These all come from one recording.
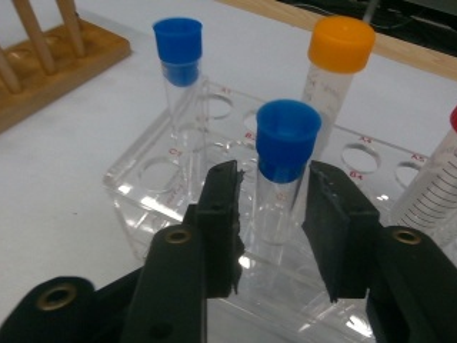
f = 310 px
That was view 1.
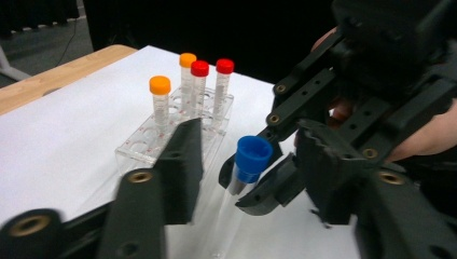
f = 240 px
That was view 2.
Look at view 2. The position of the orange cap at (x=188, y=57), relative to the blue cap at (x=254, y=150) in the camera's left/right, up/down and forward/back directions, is 6.3 cm left, 10.0 cm up and 17.9 cm forward.
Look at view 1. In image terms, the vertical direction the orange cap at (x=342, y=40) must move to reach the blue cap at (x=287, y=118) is down.
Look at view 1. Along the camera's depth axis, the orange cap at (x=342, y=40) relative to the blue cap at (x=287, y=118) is farther.
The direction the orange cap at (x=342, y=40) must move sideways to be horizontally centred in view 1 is left.
